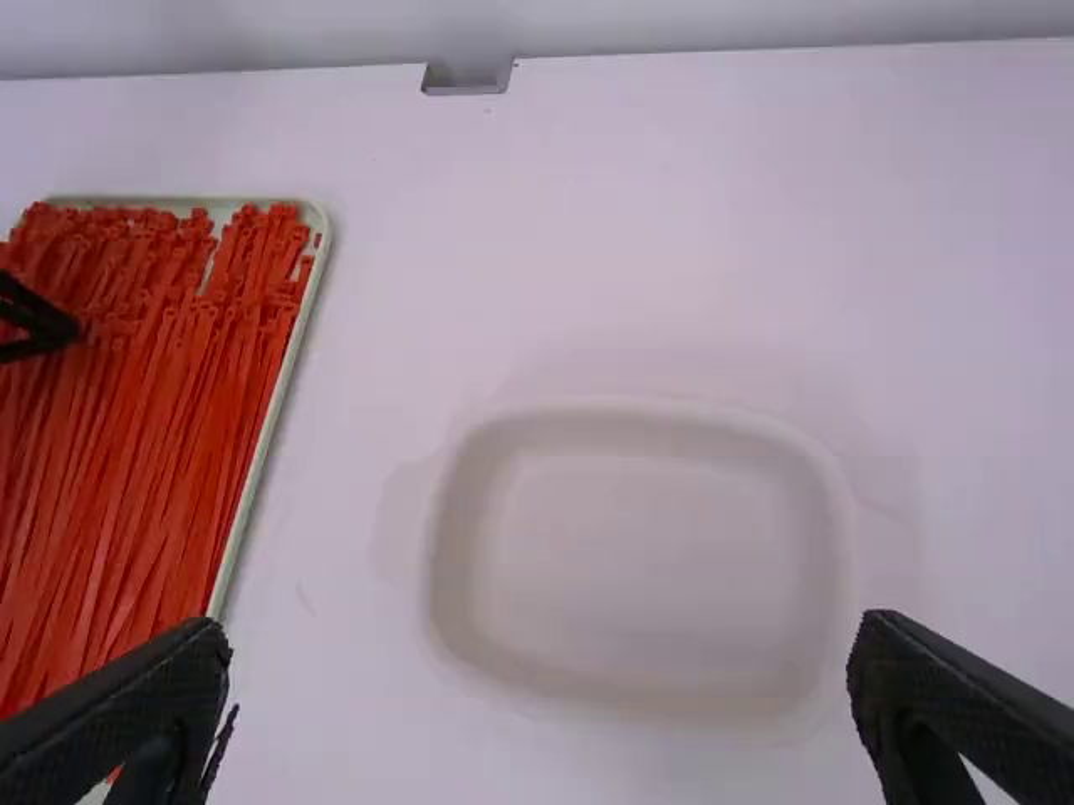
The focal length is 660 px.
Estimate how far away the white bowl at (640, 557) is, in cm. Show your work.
True size ~ 18.6 cm
Opposite edges: (436, 515), (851, 594)
Size in pixels = sqrt((851 - 436)**2 + (594 - 515)**2) = 422 px
Depth = focal length * true size / size in pixels = 660 * 18.6 / 422 = 29.1 cm
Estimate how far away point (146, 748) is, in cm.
8.1
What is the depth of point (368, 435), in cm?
38.0
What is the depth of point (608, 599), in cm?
31.9
